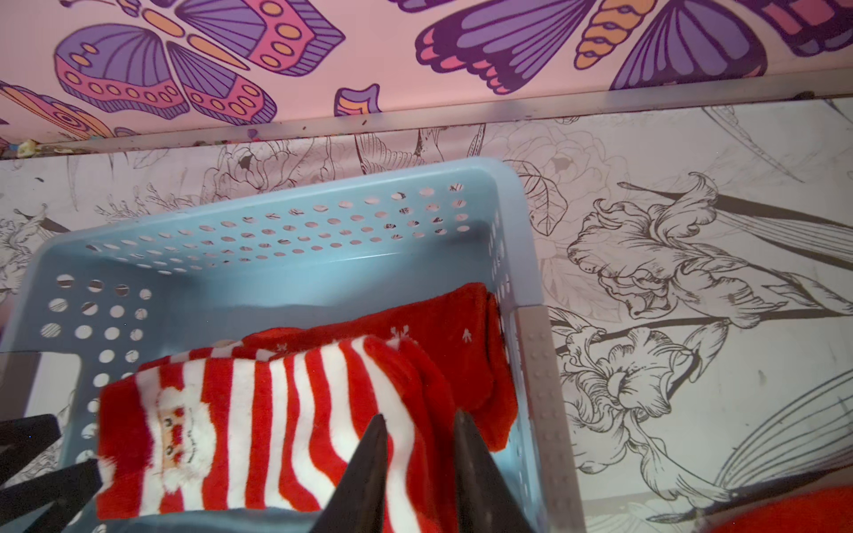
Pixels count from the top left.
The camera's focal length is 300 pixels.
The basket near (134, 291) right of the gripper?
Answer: no
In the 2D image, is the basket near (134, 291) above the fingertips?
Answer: Yes.
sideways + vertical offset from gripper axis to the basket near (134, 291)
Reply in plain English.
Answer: To line the gripper up with the basket near (134, 291) in its own frame, it should move 214 millimetres left and 31 millimetres down.
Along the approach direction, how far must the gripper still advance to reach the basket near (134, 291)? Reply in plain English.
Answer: In the gripper's forward direction, the gap from the tips to the basket near (134, 291) measures 127 millimetres.
